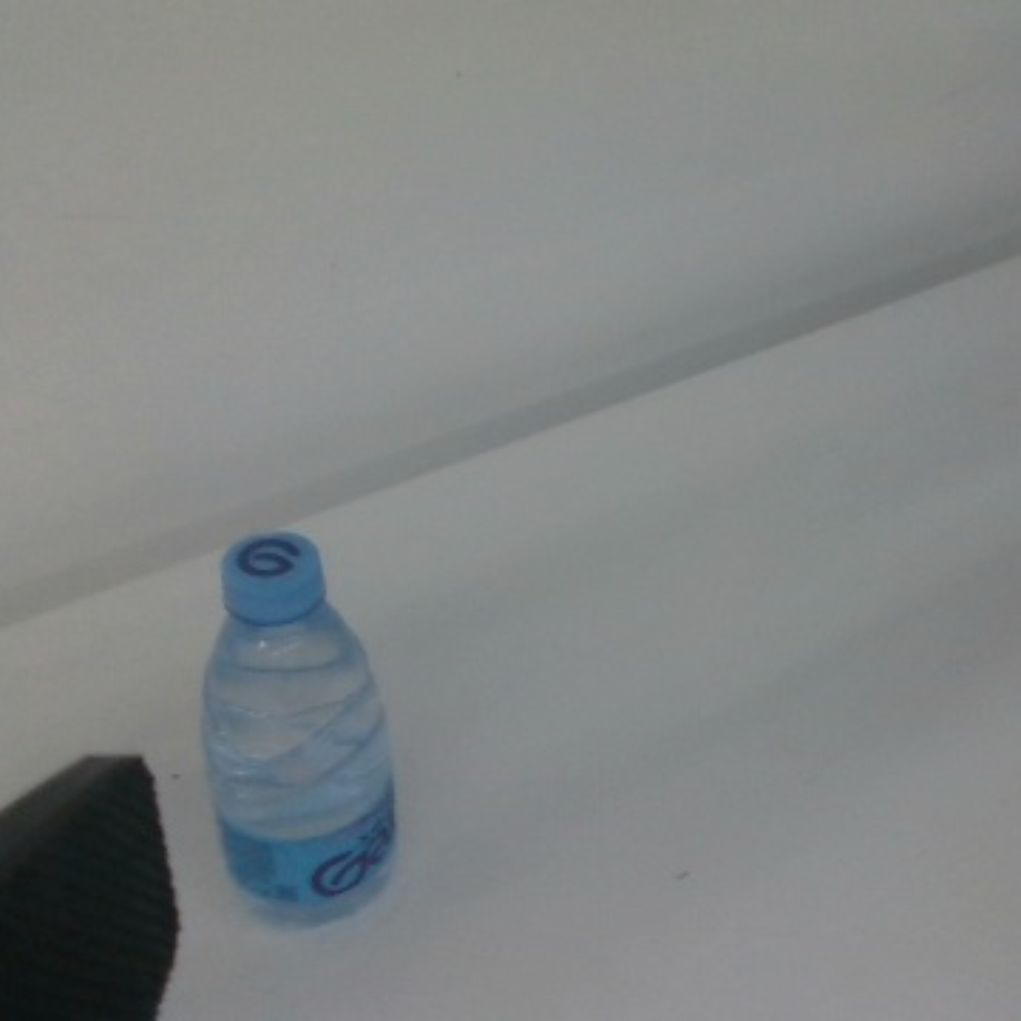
Check whether the bottle measures more than 2.7 centimetres from side to side. Return a boolean.
True
